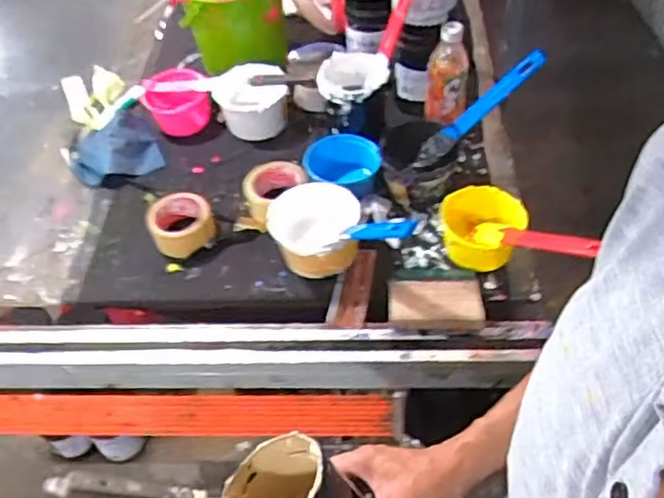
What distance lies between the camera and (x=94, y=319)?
889 millimetres

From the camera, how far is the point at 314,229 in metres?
0.915

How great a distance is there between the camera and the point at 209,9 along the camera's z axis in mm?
1073

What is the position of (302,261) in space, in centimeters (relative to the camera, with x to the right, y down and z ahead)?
(-3.9, 1.7, 85.9)

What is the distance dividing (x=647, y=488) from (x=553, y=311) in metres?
0.612

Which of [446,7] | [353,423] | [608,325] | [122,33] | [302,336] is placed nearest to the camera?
[608,325]

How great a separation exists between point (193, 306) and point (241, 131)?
0.350 meters

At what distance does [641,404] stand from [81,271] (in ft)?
2.763

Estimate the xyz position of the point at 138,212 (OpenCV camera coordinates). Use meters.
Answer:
(-0.307, -0.058, 1.013)

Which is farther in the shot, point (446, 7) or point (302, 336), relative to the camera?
point (446, 7)

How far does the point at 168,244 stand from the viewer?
0.935 meters

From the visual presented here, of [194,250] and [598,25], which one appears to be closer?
[194,250]

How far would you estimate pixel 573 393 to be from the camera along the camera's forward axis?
0.311 m

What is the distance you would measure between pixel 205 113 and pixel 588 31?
50.65 inches

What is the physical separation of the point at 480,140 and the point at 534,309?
12.20 inches

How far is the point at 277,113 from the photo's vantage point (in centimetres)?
108.5

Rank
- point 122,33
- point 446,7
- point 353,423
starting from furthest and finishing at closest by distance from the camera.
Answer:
point 122,33 > point 353,423 > point 446,7

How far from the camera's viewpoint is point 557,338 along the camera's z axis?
13.76 inches

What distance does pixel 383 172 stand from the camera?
0.931m

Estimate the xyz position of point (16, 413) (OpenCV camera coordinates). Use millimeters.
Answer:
(-537, 280, 1086)

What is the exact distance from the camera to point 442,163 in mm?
952

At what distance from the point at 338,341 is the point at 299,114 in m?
0.459

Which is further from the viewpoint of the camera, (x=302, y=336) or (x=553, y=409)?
(x=302, y=336)
